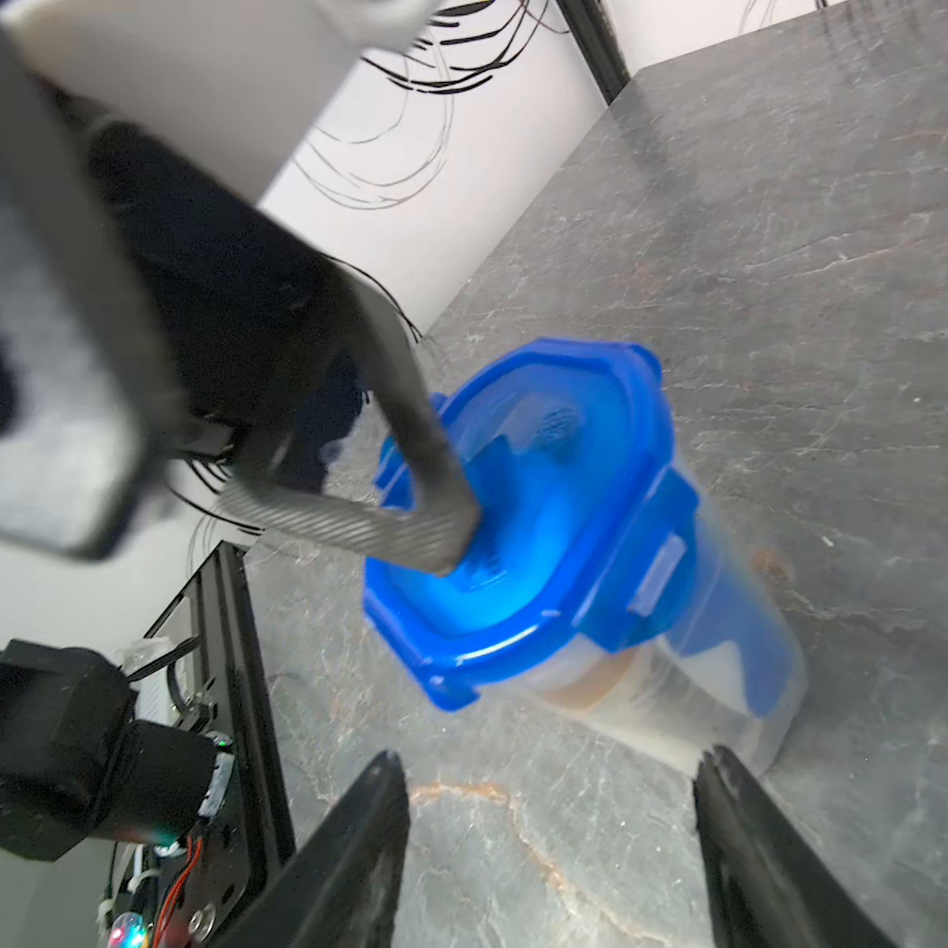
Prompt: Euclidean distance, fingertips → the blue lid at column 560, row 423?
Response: 6.7cm

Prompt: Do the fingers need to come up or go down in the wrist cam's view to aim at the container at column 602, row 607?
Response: Up

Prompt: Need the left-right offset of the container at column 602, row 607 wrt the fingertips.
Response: 0.9cm to the right

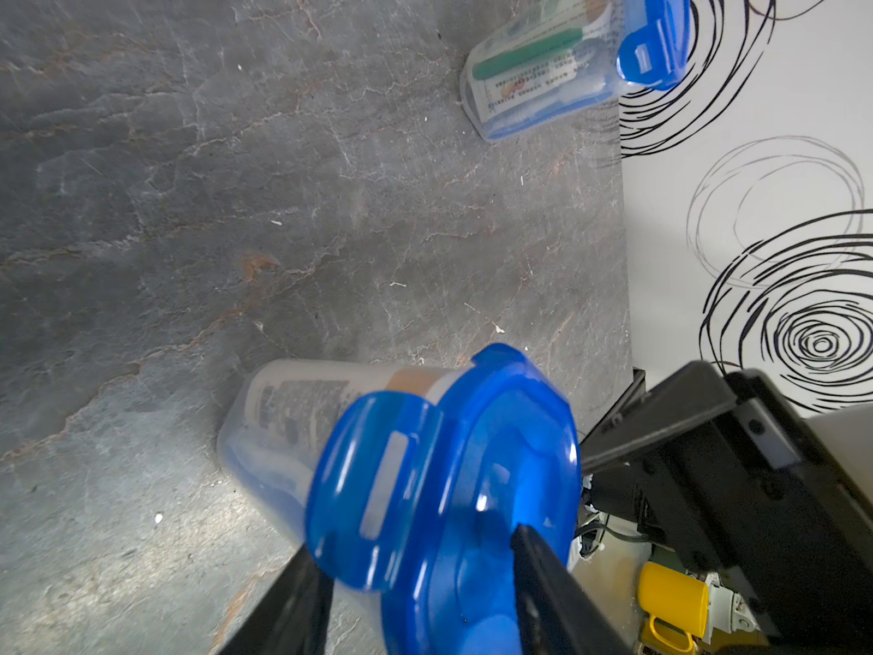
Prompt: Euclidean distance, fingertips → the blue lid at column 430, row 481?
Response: 2.5cm

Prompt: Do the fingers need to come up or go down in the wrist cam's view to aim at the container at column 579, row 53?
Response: Up

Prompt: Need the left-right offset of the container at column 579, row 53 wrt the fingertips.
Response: 10.6cm to the right

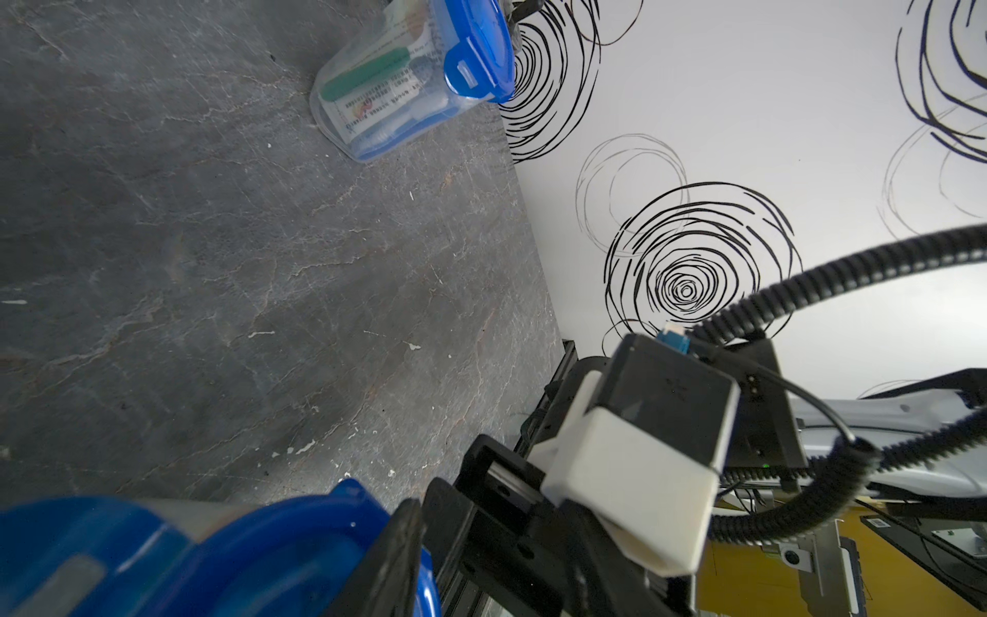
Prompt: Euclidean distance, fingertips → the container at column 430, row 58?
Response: 24.6cm

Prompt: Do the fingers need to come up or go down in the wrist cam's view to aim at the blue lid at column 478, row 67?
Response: Up

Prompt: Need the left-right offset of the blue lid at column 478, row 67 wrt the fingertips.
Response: 0.7cm to the left

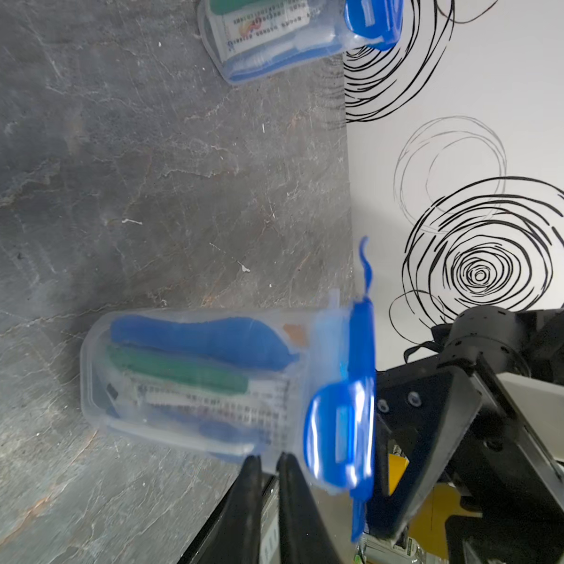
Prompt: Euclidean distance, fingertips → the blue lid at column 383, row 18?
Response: 25.4cm

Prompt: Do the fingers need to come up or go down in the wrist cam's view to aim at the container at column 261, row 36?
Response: Up

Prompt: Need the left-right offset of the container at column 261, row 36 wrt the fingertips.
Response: 0.6cm to the left

